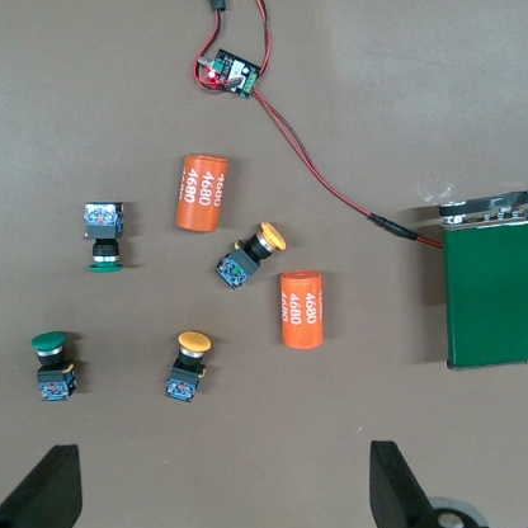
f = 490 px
[request] which way to nudge the arm for the orange cylinder at pixel column 202, row 173, left or right
[A] right [B] left
[reply] B
[request] How far must the jaws travel forward to reach the level of the orange cylinder at pixel column 202, row 173?
[A] 807 mm [B] 367 mm
[reply] B
[request] How much should the hand move up or down, in its own frame, to line up with the orange cylinder at pixel column 202, row 173?
[A] down: 131 mm [B] up: 131 mm
[reply] B
